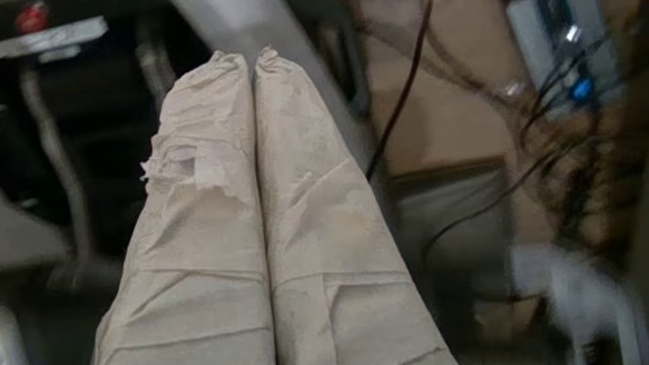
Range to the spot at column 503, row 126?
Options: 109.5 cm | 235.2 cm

109.5 cm

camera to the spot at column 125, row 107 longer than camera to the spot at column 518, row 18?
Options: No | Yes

No

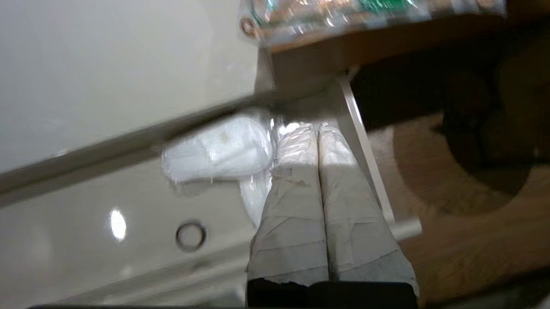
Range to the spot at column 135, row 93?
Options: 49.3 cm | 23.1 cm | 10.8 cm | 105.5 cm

49.3 cm

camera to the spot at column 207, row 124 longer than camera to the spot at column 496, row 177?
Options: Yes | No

No

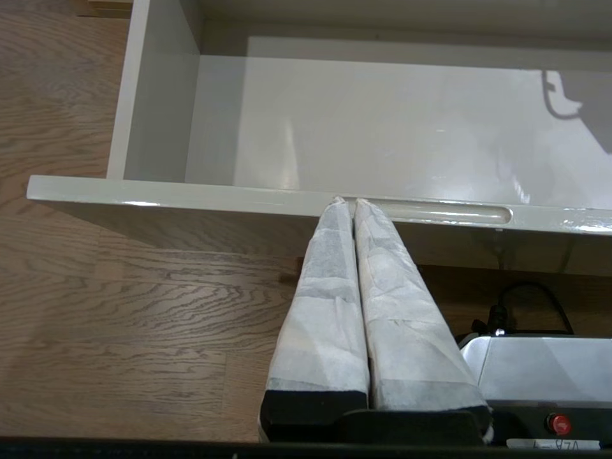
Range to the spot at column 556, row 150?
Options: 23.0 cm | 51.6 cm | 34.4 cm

51.6 cm

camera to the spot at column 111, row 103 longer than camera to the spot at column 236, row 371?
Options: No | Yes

Yes

